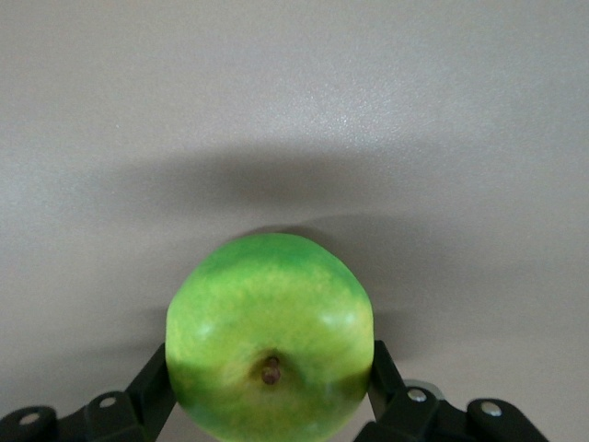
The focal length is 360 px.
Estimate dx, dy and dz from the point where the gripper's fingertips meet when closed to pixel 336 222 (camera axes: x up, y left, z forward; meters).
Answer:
(0.060, -0.030, 0.011)

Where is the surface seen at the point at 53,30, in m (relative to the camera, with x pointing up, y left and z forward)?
(0.090, 0.114, 0.165)

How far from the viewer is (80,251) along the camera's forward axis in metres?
0.185

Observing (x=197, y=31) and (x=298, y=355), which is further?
(x=197, y=31)

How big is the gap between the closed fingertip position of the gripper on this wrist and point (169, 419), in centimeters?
9.0

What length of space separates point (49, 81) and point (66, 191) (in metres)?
0.053

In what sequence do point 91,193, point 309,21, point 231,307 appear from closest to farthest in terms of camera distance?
point 231,307, point 309,21, point 91,193

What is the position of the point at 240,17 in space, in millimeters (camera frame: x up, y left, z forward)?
(93, 25, 160)

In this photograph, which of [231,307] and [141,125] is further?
[141,125]

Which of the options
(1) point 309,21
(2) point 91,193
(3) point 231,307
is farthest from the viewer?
(2) point 91,193

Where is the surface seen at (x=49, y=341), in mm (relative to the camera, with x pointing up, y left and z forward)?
(-66, 138, 196)

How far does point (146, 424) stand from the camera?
4.55 inches

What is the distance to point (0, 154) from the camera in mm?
178

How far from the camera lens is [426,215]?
6.76 inches

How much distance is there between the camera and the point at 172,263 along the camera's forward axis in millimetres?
184

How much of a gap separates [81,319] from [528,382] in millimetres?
241

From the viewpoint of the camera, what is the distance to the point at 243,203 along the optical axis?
0.176 meters

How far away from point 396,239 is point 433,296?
1.41 inches

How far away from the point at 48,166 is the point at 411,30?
18.6 centimetres

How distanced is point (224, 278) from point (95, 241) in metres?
0.102

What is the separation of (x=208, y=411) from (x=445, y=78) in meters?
0.167

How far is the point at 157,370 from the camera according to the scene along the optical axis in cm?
12.7

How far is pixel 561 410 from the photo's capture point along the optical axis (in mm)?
186

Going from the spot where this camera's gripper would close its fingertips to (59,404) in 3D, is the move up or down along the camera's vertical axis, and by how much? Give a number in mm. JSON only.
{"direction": "down", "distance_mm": 45}

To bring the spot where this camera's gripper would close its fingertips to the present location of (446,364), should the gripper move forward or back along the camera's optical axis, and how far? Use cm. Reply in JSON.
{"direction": "forward", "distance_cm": 2.2}

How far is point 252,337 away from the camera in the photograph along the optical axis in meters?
0.117

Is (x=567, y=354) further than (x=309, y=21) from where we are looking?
Yes
